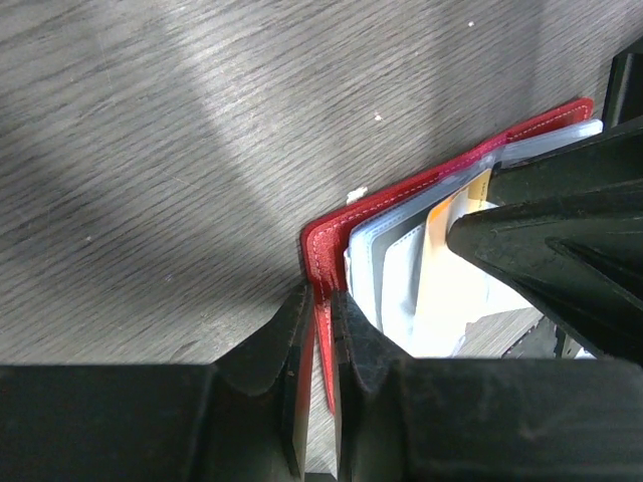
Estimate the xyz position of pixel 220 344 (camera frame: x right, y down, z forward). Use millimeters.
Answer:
(-32, 33, 140)

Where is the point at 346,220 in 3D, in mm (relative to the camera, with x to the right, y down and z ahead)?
(8, -7, 143)

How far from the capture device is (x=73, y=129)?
89 millimetres

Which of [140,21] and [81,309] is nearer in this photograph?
[140,21]

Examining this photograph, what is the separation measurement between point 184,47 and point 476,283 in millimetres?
155

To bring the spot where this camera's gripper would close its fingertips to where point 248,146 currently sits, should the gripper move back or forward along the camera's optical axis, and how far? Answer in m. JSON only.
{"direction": "back", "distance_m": 0.036}

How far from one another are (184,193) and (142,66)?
31 mm

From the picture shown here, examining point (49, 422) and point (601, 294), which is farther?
point (601, 294)

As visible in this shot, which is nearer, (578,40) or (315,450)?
(578,40)

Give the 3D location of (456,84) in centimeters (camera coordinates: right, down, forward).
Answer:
(4.7, -5.4, 14.8)

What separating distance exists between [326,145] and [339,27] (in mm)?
31

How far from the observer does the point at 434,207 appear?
159 mm

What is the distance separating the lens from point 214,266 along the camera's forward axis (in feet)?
0.408

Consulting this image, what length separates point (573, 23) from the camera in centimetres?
17.1

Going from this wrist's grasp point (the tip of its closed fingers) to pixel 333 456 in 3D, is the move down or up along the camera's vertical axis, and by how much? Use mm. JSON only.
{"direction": "down", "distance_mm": 90}

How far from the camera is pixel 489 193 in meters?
0.180

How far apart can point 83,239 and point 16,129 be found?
0.027m

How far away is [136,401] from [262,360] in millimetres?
52

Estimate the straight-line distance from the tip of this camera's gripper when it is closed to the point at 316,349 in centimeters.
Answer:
3.2

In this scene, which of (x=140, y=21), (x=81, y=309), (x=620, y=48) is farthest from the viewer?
(x=620, y=48)

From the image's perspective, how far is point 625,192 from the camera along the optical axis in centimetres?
11.2

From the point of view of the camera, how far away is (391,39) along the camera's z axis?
0.124 metres

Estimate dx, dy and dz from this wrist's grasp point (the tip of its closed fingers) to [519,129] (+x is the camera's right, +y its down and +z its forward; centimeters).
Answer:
(8.4, -6.6, 3.1)

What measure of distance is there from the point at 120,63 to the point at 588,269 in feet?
0.431

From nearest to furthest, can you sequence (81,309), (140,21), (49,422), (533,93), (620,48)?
(49,422)
(140,21)
(81,309)
(533,93)
(620,48)

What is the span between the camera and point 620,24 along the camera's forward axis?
0.629ft

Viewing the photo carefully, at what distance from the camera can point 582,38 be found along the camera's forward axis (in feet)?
0.590
